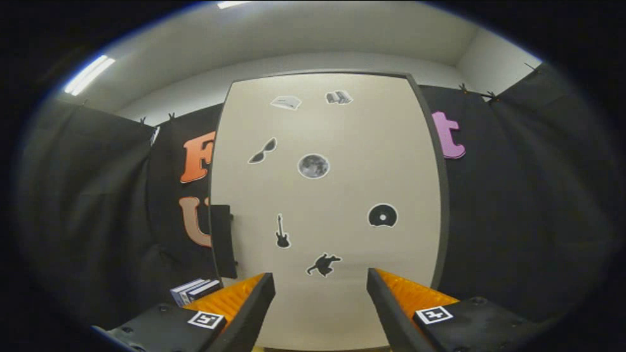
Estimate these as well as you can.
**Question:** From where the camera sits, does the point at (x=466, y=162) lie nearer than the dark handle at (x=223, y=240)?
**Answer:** No.

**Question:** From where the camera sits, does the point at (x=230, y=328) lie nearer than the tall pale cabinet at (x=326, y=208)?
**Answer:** Yes.

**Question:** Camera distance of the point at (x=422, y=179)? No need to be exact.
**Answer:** Around 31 centimeters.

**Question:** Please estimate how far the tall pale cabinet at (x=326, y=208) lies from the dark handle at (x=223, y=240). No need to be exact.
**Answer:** Around 17 centimeters.

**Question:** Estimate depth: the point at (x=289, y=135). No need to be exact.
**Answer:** Around 34 centimeters.

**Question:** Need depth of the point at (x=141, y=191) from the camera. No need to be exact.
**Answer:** Around 108 centimeters.

